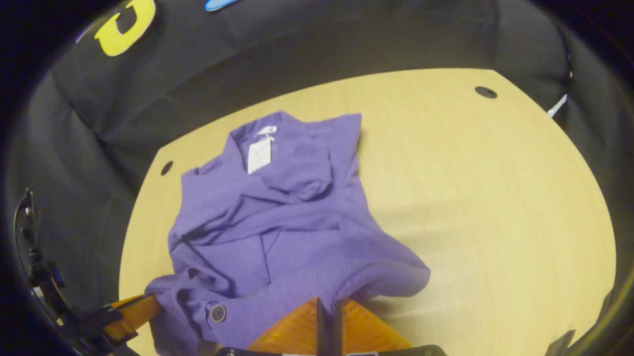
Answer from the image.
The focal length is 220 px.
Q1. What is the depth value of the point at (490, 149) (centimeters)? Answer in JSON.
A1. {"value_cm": 26.5}

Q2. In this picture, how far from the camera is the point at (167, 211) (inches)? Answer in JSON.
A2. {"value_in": 16.2}

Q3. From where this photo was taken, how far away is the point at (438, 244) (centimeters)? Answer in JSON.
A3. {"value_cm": 21.2}

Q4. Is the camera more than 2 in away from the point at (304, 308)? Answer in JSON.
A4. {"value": true}

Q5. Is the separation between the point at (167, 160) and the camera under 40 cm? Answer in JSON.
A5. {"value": false}

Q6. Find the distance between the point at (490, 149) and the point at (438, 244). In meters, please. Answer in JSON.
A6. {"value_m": 0.207}

